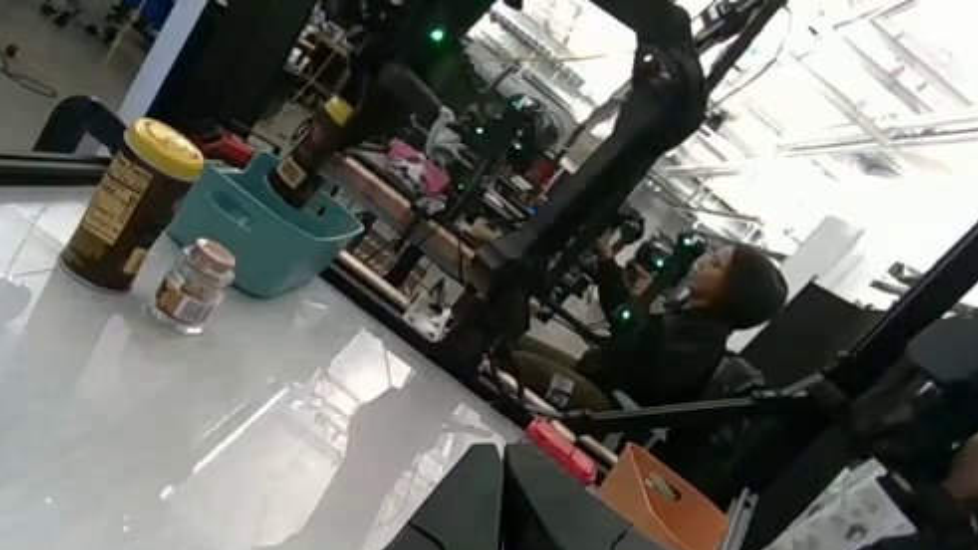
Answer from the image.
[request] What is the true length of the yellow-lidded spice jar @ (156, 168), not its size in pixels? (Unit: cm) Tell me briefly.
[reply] Roughly 11.7 cm at its longest.
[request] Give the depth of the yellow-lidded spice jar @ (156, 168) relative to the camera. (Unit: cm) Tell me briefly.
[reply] About 40.5 cm from the camera.
